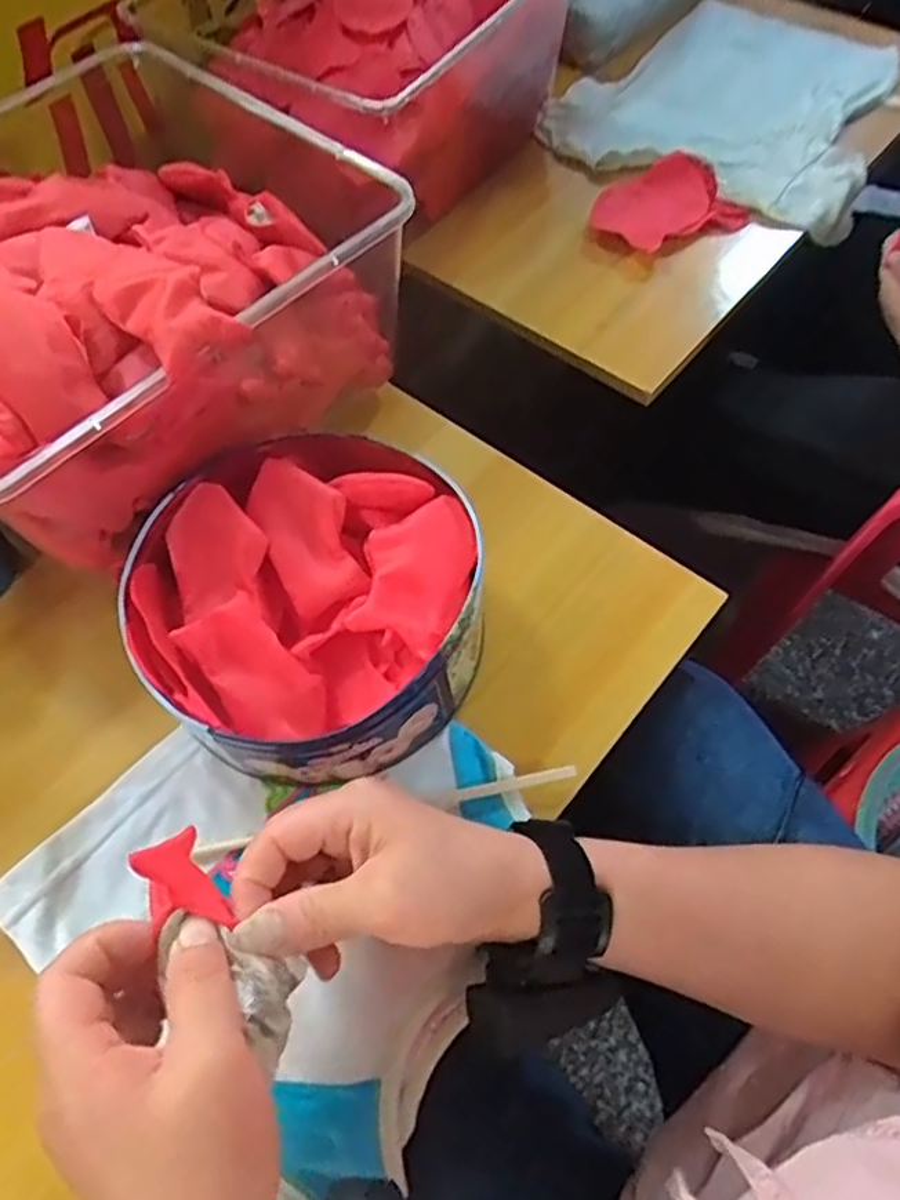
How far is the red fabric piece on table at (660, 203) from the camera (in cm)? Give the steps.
Endpoints: (589, 224), (749, 214)
True span ≈ 14.9 cm
Span in pixels = sqrt((749 - 589)^2 + (224 - 214)^2) = 160 px
Focal length ≈ 770 px
Distance from the camera = focal length * true span / span in pixels = 770 * 14.9 / 160 = 71.7 cm
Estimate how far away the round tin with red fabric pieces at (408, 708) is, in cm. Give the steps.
Endpoints: (116, 608), (484, 610)
True span ≈ 21.4 cm
Span in pixels = sqrt((484 - 116)^2 + (610 - 608)^2) = 368 px
Distance from the camera = focal length * true span / span in pixels = 770 * 21.4 / 368 = 44.8 cm
